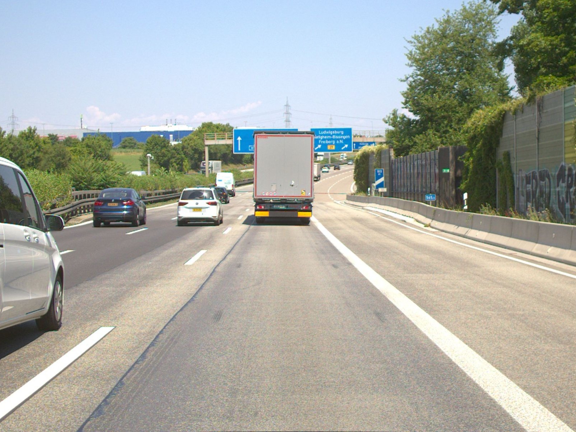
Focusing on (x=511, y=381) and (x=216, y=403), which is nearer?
(x=216, y=403)

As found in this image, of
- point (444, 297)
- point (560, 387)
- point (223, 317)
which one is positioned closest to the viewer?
point (560, 387)

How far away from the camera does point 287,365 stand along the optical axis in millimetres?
10654

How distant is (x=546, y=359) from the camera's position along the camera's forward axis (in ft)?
37.4

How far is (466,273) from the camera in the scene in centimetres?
2309

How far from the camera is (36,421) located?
26.3 feet

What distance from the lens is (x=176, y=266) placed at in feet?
79.6

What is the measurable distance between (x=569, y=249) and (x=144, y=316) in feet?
51.4

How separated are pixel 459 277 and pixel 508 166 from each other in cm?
2827

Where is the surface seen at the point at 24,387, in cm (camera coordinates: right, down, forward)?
(-204, 131, 954)

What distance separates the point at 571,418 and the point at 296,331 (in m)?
5.41

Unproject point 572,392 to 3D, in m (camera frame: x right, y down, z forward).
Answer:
(2.16, 1.34, 9.40)

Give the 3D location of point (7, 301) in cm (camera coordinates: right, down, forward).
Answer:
(-242, 73, 1066)

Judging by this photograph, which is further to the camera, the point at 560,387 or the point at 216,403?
the point at 560,387

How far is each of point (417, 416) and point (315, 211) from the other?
4281 centimetres

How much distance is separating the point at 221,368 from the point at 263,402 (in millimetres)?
1757

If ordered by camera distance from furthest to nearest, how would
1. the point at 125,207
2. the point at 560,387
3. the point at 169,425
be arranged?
the point at 125,207, the point at 560,387, the point at 169,425

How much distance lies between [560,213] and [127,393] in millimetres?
27761

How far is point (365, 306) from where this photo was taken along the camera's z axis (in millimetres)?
16230

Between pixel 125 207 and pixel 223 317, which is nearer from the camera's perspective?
pixel 223 317

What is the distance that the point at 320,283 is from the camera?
66.1ft

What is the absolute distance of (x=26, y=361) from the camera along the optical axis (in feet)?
35.9

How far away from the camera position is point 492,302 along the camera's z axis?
1704 cm
